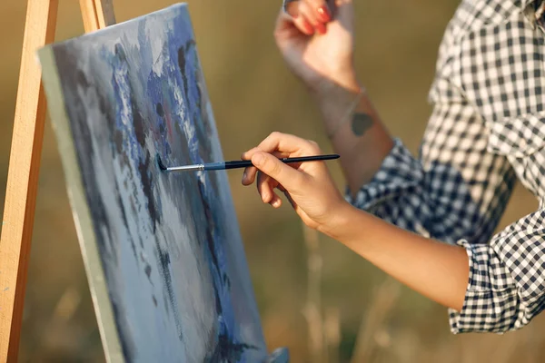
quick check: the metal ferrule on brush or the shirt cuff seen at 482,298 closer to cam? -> The metal ferrule on brush.
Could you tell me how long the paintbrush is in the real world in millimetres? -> Approximately 183mm.
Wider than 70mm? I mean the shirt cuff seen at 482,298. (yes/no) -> Yes.
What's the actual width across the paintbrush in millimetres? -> Approximately 7mm.
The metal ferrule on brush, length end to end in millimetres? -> Approximately 40mm.
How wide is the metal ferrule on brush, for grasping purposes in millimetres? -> Approximately 6mm.
